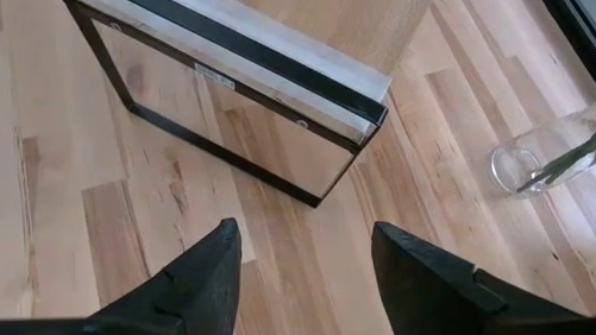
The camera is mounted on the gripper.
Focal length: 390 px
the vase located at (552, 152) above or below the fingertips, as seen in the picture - above
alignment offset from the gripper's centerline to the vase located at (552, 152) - right 242 mm; down 53 mm
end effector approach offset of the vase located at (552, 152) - 238 mm
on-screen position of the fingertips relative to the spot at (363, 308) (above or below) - above
